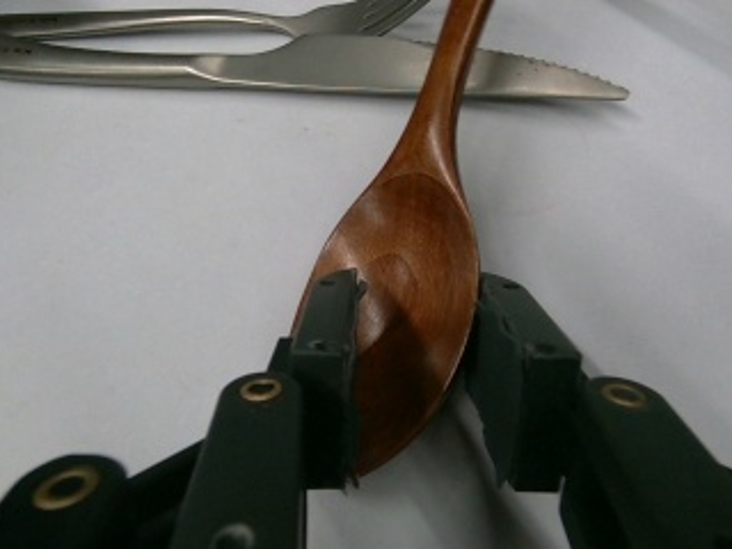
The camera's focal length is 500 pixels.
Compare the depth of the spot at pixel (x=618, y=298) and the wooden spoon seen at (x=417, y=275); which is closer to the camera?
the wooden spoon seen at (x=417, y=275)

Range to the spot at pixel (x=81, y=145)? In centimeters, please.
It's about 16.1 cm away.

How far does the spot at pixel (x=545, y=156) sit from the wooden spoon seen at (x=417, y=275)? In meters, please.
0.064 m or so.

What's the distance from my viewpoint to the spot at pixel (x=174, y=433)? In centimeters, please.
That's 11.3 cm.

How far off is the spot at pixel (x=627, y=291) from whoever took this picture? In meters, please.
Depth: 0.111 m.

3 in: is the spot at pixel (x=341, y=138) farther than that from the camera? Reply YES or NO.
YES

